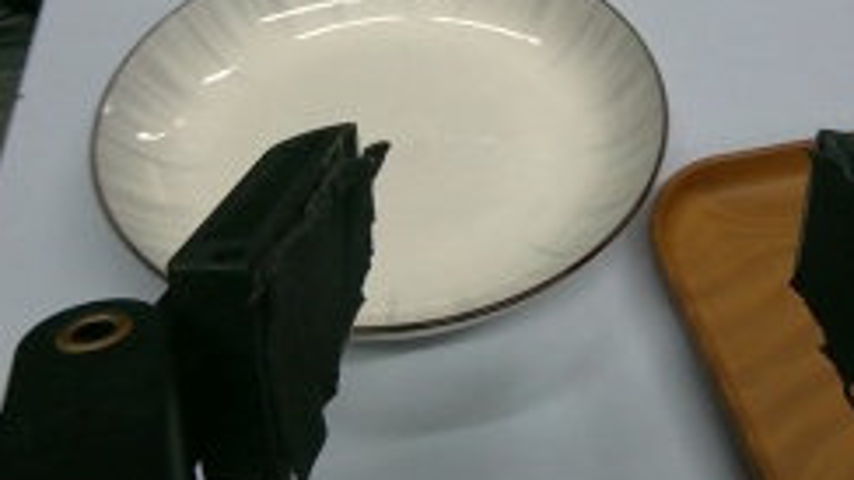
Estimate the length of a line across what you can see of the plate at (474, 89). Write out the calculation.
Actual size ≈ 17.4 cm
Edges: (92, 136), (663, 136)
Size in pixels = 663 - 92 = 571 px
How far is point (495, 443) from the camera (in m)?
0.198
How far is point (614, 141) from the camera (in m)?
0.251
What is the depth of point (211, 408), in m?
0.071
